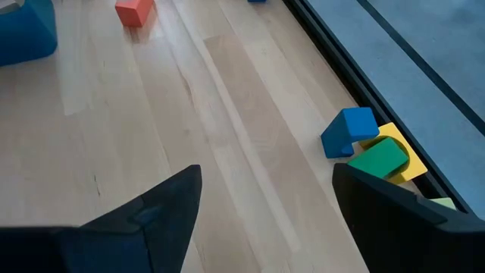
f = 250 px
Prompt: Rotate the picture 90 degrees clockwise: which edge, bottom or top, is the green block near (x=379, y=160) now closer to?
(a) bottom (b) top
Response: (a)

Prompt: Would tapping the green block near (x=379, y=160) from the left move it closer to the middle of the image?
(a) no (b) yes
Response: (a)

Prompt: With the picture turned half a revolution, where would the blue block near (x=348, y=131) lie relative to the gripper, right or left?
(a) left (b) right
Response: (a)

